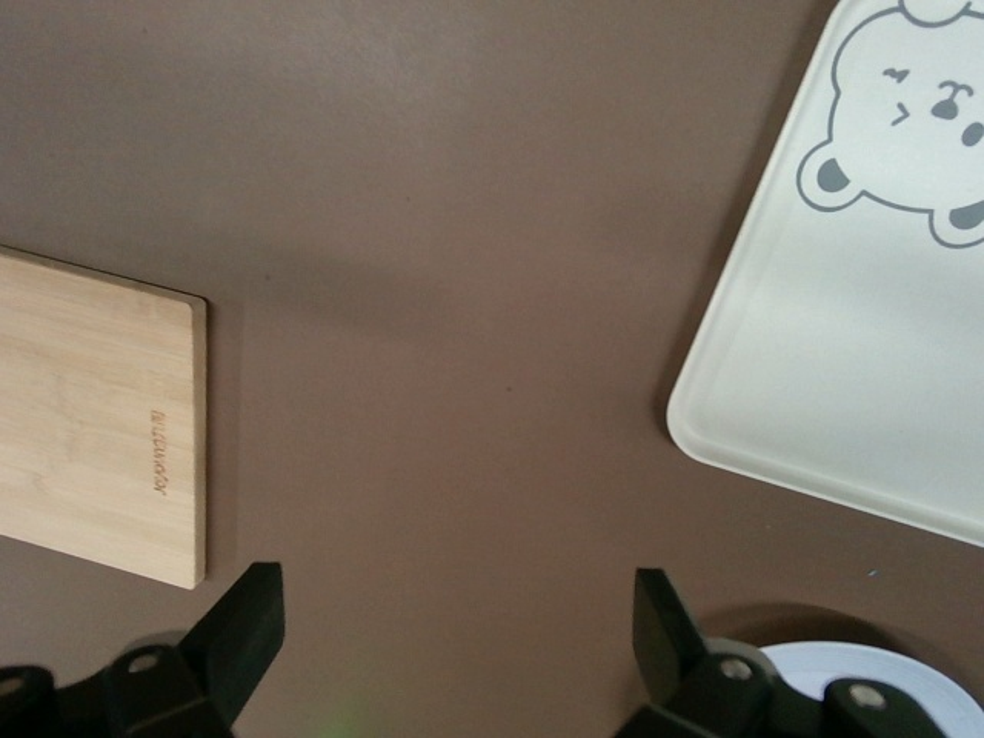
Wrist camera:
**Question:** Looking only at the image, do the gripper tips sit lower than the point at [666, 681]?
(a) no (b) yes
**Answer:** (a)

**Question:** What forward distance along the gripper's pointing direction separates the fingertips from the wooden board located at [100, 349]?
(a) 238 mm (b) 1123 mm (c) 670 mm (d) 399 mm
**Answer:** (a)

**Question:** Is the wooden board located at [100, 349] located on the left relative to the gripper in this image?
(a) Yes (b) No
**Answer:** (a)

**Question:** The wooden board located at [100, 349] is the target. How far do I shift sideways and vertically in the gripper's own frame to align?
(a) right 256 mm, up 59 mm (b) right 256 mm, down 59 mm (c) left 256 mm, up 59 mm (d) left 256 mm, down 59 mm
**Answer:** (c)

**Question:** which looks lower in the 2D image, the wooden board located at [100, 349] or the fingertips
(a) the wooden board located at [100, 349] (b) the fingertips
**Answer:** (b)

